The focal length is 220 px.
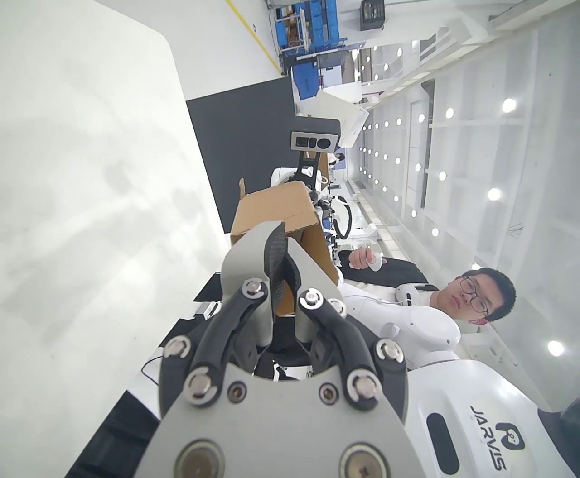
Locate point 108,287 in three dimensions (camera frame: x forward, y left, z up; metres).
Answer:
(0.326, 0.273, -0.071)

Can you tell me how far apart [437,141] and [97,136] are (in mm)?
6966

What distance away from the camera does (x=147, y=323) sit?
0.390m

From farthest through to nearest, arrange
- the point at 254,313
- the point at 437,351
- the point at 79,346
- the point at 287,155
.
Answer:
1. the point at 287,155
2. the point at 437,351
3. the point at 79,346
4. the point at 254,313

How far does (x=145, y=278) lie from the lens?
0.396 m

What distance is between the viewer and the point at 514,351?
3365mm

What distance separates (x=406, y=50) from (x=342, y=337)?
321.11 inches

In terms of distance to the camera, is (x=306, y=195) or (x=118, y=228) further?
(x=118, y=228)

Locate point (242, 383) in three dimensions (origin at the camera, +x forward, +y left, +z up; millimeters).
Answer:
(61, 12, -41)

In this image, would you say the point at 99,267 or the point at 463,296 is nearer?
the point at 99,267

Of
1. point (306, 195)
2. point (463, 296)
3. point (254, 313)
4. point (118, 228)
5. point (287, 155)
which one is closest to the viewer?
point (254, 313)

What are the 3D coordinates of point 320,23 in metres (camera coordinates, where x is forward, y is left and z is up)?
(4.830, -0.886, 5.211)

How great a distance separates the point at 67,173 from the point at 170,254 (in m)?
0.228

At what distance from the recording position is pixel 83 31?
0.290 meters

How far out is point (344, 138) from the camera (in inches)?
44.08

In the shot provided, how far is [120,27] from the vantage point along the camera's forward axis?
35.5 cm

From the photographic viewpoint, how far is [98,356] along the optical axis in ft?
0.984

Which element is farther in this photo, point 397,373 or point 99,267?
point 99,267

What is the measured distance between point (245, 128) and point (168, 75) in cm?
59.9

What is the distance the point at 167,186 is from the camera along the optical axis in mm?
469

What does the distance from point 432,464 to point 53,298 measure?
509 millimetres

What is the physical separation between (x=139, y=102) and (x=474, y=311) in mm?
1116

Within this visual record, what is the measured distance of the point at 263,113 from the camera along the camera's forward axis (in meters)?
1.017
